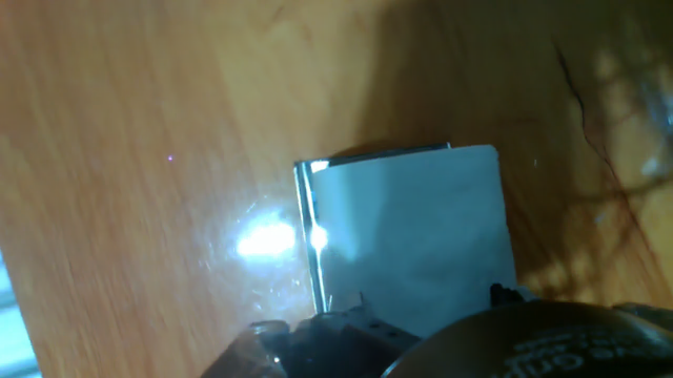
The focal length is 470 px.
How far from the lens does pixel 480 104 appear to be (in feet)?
1.030

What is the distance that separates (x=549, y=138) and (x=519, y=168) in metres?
0.028

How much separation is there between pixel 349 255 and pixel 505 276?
71 millimetres

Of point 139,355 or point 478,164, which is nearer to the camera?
point 478,164

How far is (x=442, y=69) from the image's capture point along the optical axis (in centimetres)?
31.2

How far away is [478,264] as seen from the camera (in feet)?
0.673

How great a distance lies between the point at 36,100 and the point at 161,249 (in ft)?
0.399

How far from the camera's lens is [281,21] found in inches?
12.07

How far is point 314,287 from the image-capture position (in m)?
0.304

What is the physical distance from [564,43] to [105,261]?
33.0 cm

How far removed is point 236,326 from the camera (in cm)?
30.8

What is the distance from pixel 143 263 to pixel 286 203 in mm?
98

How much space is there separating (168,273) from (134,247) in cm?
2.7

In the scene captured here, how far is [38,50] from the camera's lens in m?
0.299

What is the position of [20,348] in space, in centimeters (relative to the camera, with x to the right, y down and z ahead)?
(-20.5, 9.9, 30.2)

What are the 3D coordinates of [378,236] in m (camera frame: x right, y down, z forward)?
(0.015, 0.019, 0.202)

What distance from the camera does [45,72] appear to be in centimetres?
30.0

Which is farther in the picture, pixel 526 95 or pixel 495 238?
pixel 526 95

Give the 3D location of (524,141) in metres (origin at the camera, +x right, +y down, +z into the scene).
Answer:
(0.120, -0.034, 0.316)

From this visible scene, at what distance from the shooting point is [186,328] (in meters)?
0.306
